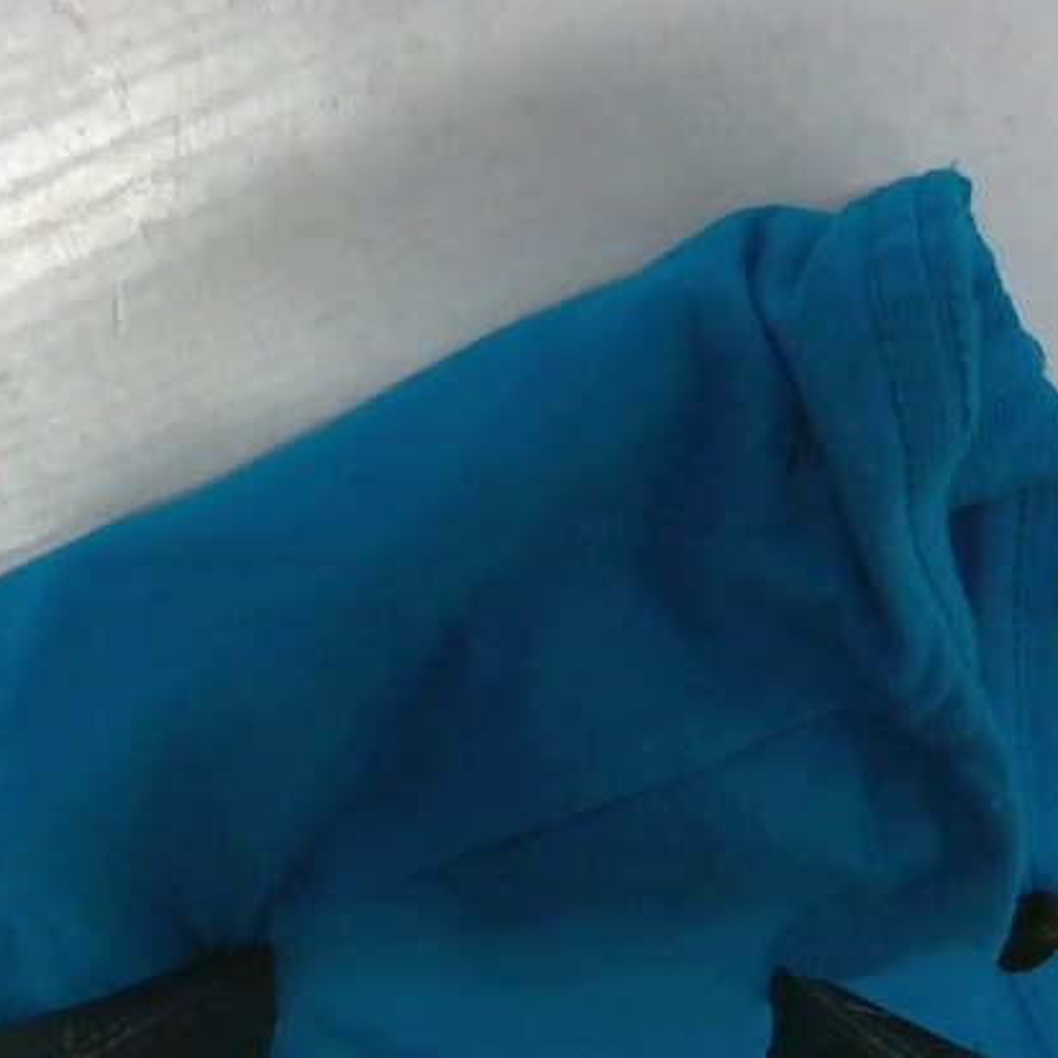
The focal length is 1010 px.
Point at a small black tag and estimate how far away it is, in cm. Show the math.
Position in the image: (1046, 931)
Edge pixels: (1047, 892), (1047, 959)
Span in the image = 959 - 892 = 67 px
Actual span ≈ 1.0 cm
Depth = focal length × actual span / span in the image = 1010 × 1.0 / 67 = 15.1 cm
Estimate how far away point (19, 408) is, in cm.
11.4
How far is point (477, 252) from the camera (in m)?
0.12
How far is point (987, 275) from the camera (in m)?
0.12
